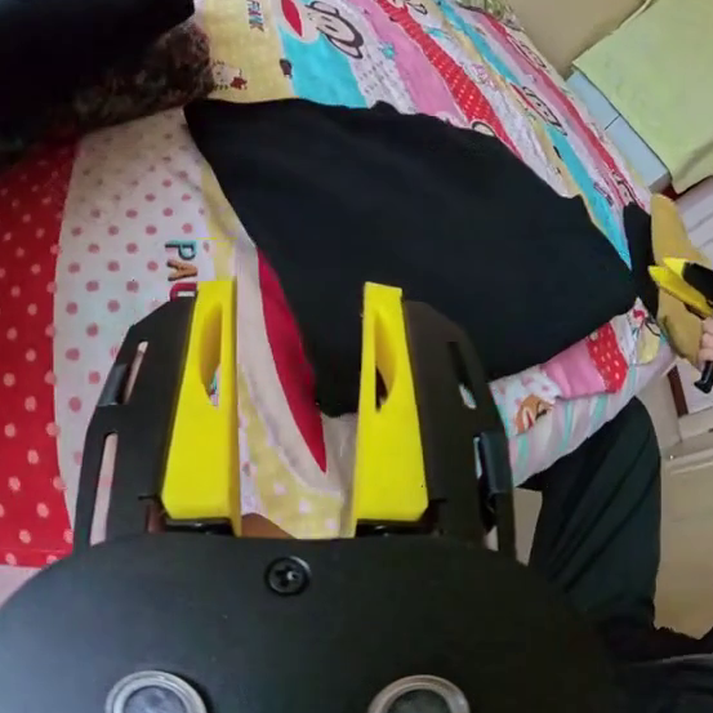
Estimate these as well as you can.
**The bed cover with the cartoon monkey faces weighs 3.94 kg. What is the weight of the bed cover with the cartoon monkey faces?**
3.94 kg

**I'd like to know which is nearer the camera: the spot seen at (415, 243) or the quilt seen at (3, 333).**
The quilt.

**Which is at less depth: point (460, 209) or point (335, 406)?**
Point (335, 406).

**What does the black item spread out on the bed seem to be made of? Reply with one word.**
Fabric

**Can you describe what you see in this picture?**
A black garment lies spread on a bed with a colourful cartoon-patterned cover, seen from above a black and yellow gripper, with another yellow-tipped gripper at the right.

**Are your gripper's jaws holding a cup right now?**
No, they're empty.

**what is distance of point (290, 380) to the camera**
0.291m.

